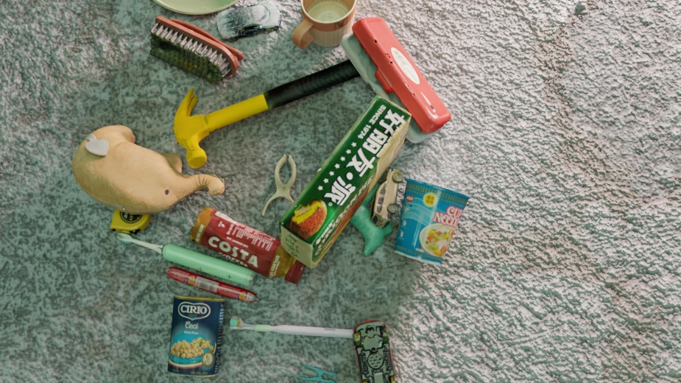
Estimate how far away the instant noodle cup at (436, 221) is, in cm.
97.8
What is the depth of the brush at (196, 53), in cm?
105.3
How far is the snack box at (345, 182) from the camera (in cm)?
95.4
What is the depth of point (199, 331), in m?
0.942
